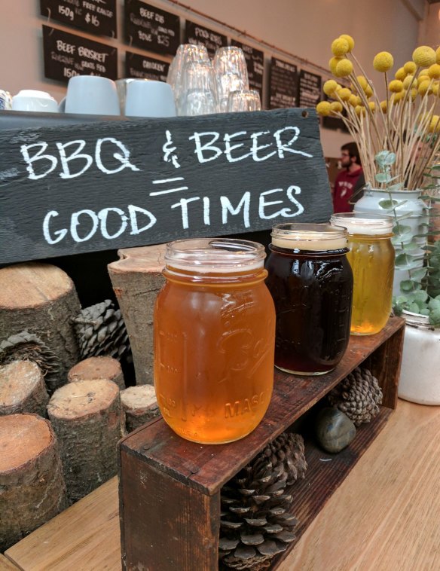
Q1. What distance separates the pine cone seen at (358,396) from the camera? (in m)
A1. 0.637 m.

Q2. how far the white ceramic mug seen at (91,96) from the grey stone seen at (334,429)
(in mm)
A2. 623 mm.

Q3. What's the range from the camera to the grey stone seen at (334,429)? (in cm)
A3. 61.1 cm.

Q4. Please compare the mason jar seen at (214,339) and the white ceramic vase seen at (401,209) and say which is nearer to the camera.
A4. The mason jar.

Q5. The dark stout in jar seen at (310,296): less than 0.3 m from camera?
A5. No.

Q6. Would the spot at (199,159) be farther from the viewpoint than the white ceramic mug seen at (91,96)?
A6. No.

